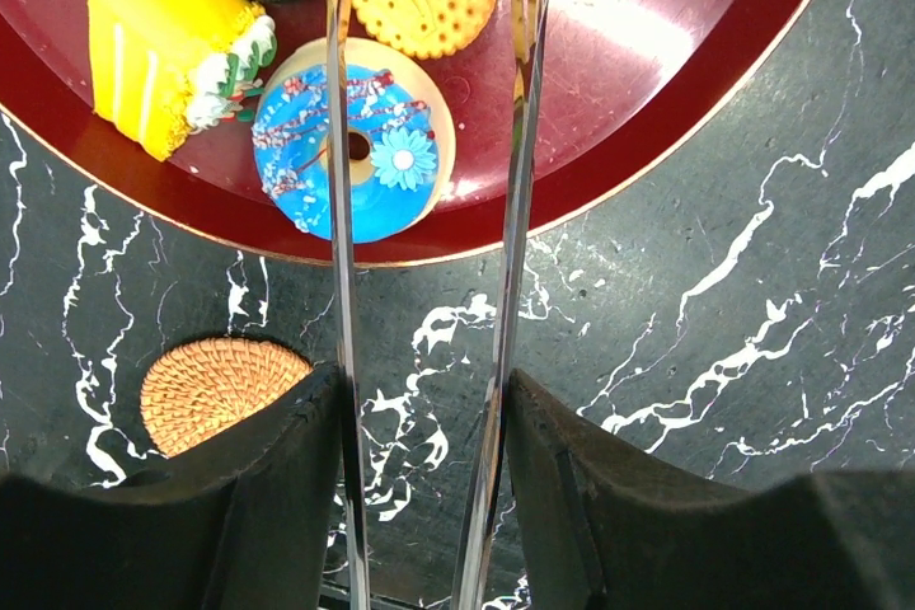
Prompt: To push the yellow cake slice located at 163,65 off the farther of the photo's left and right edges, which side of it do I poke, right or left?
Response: Left

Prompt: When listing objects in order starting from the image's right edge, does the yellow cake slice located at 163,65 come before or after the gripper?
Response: After

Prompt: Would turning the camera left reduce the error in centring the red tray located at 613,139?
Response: No

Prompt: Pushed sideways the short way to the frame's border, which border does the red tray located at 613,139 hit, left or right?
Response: Right

